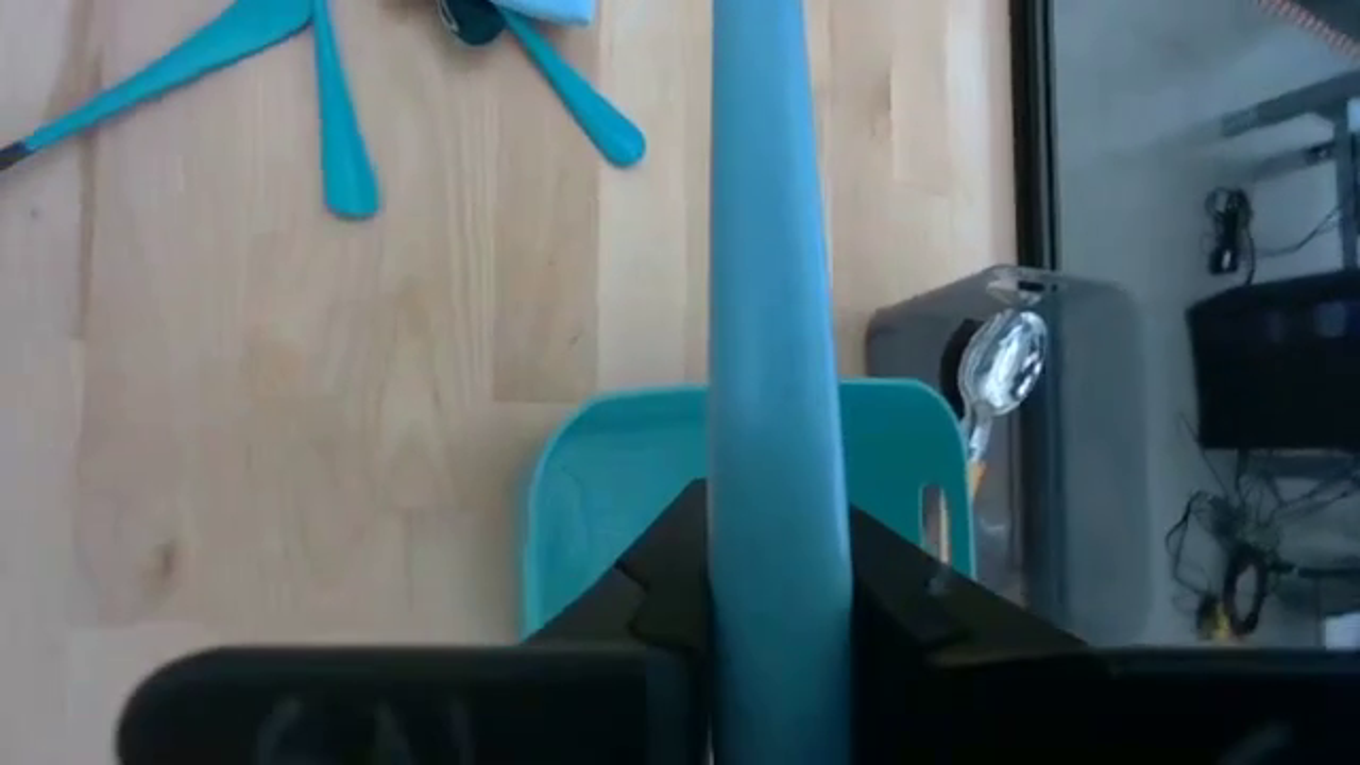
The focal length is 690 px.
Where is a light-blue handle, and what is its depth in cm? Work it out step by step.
Pixel: (617, 137)
Edges: (517, 37), (638, 159)
Size in pixels = √((638 − 517)² + (159 − 37)²) = 172 px
True size ≈ 7.6 cm
Distance = focal length × true size / size in pixels = 690 × 7.6 / 172 = 30.5 cm
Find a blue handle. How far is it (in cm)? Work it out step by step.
Pixel: (776, 464)
Edges: (710, 382), (836, 382)
Size in pixels = 836 − 710 = 126 px
True size ≈ 1.4 cm
Distance = focal length × true size / size in pixels = 690 × 1.4 / 126 = 7.7 cm
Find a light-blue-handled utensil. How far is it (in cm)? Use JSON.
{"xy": [215, 43], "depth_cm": 25.8}
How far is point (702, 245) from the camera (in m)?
0.35
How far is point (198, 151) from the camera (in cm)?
25.6
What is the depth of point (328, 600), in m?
0.27
